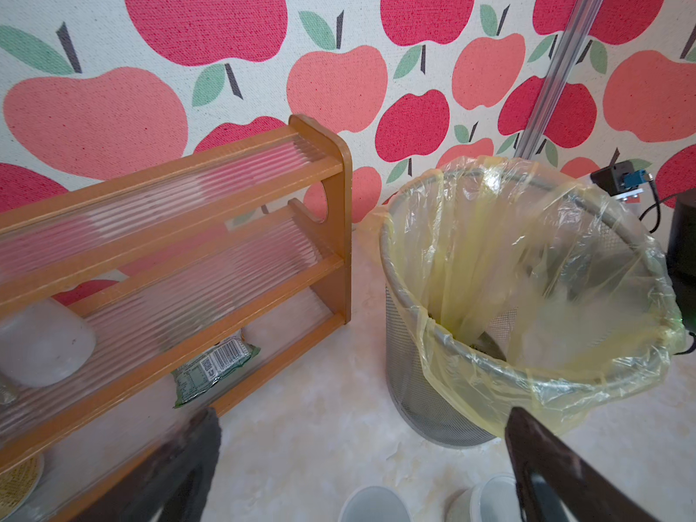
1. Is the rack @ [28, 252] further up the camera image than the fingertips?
Yes.
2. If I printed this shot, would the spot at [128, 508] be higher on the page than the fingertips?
No.
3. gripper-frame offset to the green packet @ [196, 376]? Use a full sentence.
The gripper should go 232 millimeters left, 235 millimeters down and 229 millimeters forward.
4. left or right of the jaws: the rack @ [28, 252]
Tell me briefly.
The rack @ [28, 252]? left.
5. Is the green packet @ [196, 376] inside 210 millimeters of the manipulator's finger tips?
no
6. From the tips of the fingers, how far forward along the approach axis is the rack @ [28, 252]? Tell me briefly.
119 millimeters in the pointing direction.
